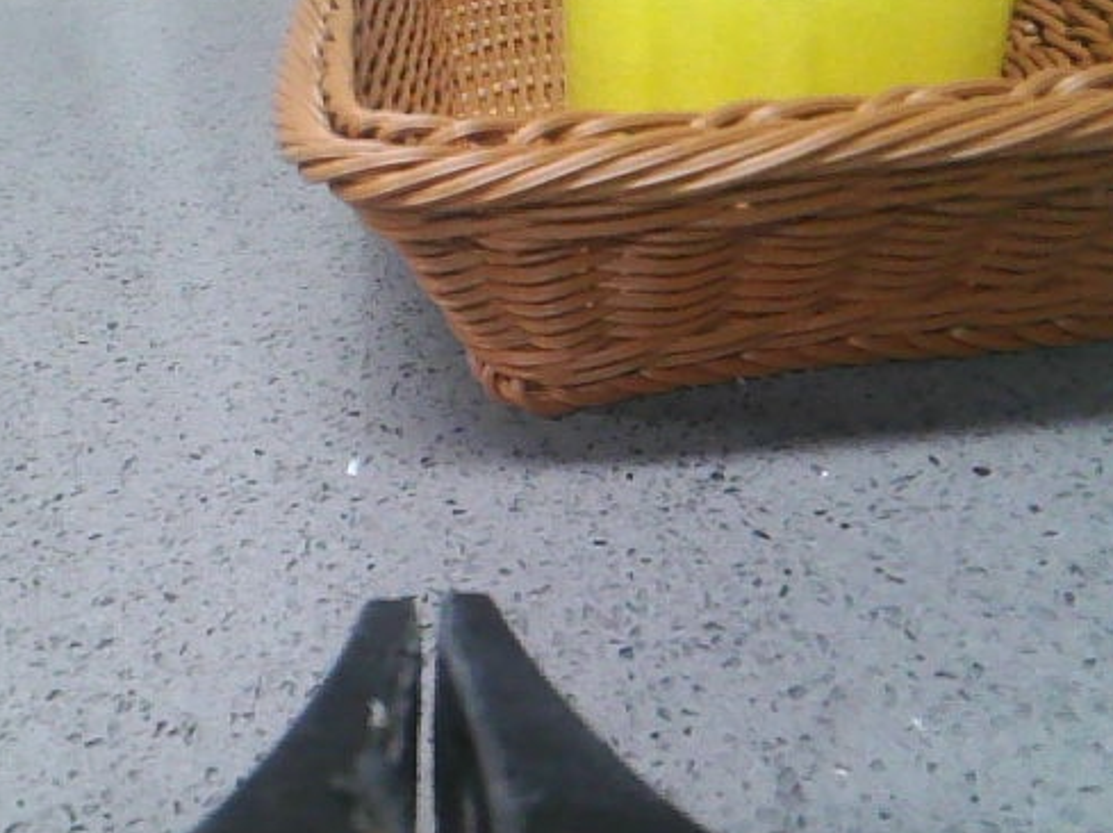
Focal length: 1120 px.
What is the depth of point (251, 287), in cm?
28.1
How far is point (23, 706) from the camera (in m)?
0.17
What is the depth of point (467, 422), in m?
0.23
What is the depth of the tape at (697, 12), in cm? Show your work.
Real size ≈ 10.1 cm
Edges: (565, 11), (1009, 11)
Apparent size = 1009 − 565 = 444 px
Depth = focal length × real size / apparent size = 1120 × 10.1 / 444 = 25.5 cm
